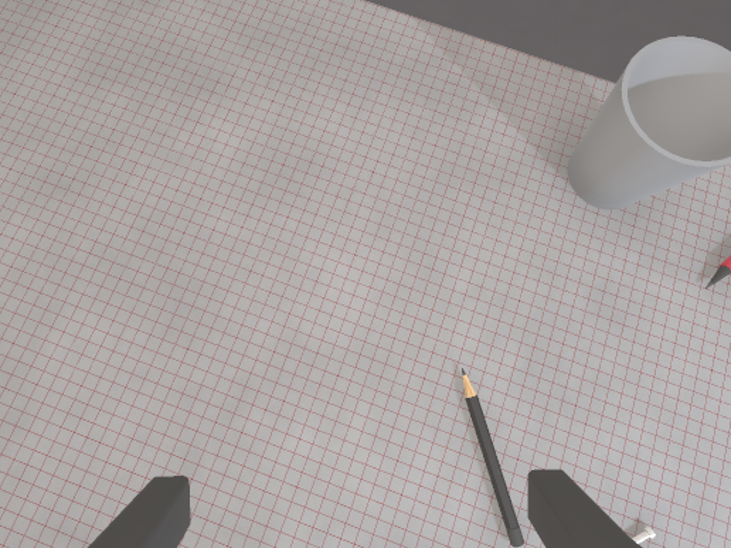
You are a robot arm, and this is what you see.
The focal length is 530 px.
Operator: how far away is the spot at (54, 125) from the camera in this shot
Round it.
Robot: 36 centimeters.
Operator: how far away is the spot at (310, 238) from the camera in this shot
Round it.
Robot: 35 centimeters.
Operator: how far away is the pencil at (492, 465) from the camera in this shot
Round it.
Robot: 32 centimeters.
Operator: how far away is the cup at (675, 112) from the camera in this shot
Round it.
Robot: 32 centimeters.
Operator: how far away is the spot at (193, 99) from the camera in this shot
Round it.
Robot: 37 centimeters.
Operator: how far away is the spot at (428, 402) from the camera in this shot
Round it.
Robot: 33 centimeters.
